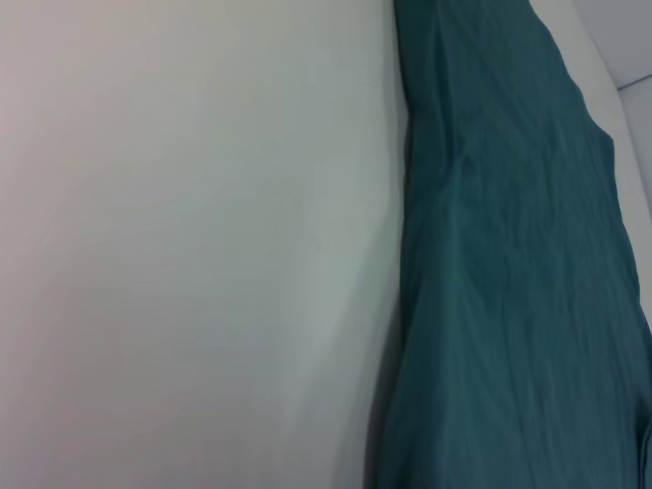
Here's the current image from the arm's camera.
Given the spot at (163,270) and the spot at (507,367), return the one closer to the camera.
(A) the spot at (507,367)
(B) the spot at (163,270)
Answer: (B) the spot at (163,270)
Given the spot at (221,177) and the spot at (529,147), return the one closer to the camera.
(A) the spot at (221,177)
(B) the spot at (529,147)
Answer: (A) the spot at (221,177)
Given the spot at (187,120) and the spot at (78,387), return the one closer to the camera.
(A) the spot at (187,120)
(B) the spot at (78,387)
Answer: (B) the spot at (78,387)
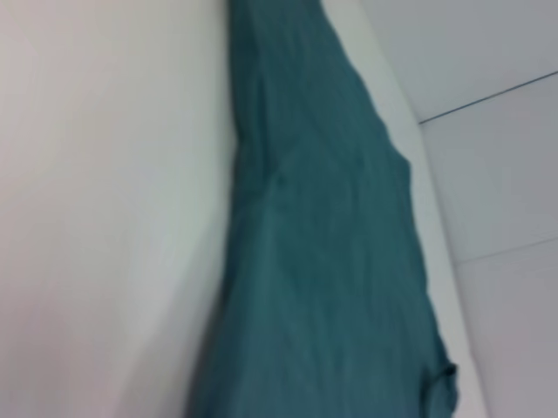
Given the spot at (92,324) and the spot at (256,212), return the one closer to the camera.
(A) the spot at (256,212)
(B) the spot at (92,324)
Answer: (B) the spot at (92,324)
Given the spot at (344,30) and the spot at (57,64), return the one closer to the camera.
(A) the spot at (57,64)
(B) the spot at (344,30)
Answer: (A) the spot at (57,64)
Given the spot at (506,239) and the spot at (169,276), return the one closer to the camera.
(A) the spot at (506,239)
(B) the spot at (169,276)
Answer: (B) the spot at (169,276)
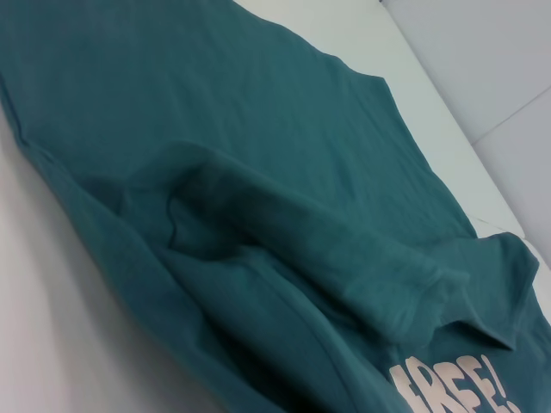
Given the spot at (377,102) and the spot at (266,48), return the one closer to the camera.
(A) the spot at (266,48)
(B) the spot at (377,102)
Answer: (A) the spot at (266,48)
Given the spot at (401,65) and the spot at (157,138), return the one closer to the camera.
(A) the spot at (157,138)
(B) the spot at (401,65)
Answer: (A) the spot at (157,138)
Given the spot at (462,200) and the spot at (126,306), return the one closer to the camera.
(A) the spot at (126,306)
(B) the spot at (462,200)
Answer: (A) the spot at (126,306)
